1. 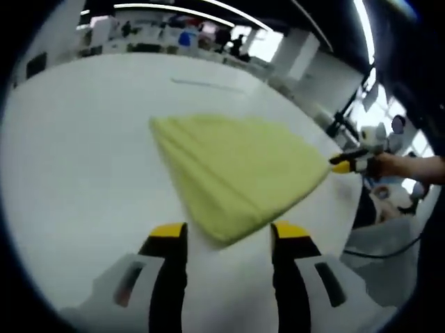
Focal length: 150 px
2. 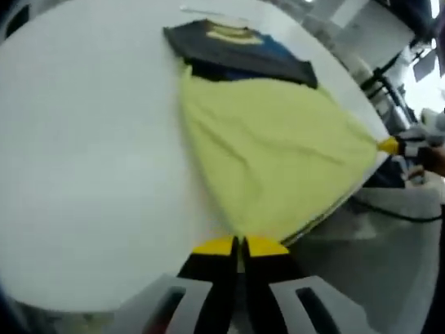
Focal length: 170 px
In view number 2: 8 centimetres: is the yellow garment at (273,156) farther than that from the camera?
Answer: yes
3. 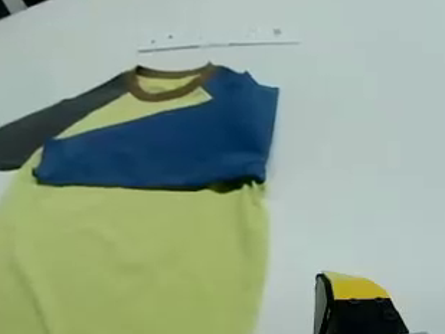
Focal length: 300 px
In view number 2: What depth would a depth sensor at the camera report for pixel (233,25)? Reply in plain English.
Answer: Around 33.5 centimetres.
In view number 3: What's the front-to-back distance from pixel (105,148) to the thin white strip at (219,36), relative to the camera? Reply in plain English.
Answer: Approximately 12.9 centimetres.
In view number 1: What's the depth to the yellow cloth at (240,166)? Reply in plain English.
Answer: Maybe 21.3 centimetres.
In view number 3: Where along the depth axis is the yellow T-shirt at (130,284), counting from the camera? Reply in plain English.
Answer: 25.3 centimetres from the camera.
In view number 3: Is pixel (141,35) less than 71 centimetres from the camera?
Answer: yes
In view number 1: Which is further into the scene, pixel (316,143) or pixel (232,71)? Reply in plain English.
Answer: I'd go with pixel (232,71).
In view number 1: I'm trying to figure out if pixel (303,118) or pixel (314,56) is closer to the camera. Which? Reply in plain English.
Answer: Pixel (303,118) is closer.
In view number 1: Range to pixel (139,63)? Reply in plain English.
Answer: The camera is 43.6 centimetres from pixel (139,63).
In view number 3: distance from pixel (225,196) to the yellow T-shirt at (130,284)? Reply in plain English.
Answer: I'd say 12.1 centimetres.
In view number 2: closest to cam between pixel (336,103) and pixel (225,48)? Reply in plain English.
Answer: Should be pixel (225,48).
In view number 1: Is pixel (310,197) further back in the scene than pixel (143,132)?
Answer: yes
